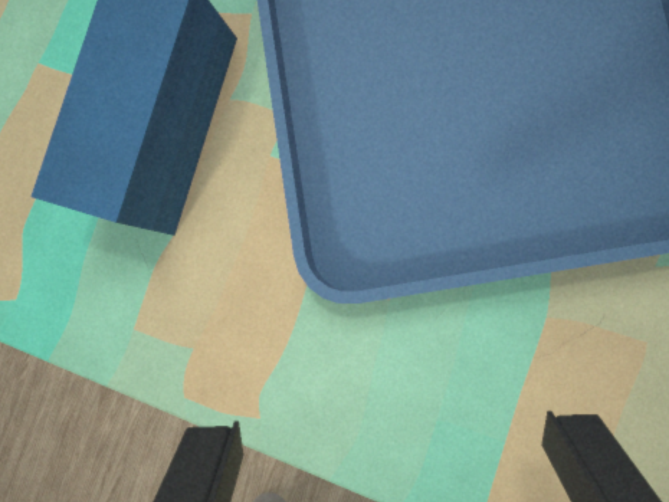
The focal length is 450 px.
1. In three-dimensional space, how far apart are the block at column 138, row 102 and the point at column 20, row 403 (centimetres)? Tell me briefly.
Close to 122.6 centimeters.
2. What's the depth to the block at column 138, row 102 (centimetres)? Tell me briefly.
Depth: 18.6 centimeters.
3. The point at column 432, row 157 or the point at column 38, row 383: which one is nearer the camera? Tell me briefly.
The point at column 432, row 157 is nearer the lens.
4. How far does the tray at column 494, row 82 sit from the point at column 38, row 383 (centimetres)? Tell me briefly.
It comes to 126.9 centimeters.
5. Can you see whether the point at column 518, row 298 or the point at column 147, row 429 is farther from the camera? Tell me briefly.
I think the point at column 147, row 429.
6. Find the distance between the tray at column 494, row 82 and the camera. Measure in centimetres. Tell me briefly.
Around 19.5 centimeters.
7. Next, the distance between the point at column 518, row 298 and the point at column 463, row 419. Measure in centimetres. Tell me briefly.
It comes to 5.7 centimeters.
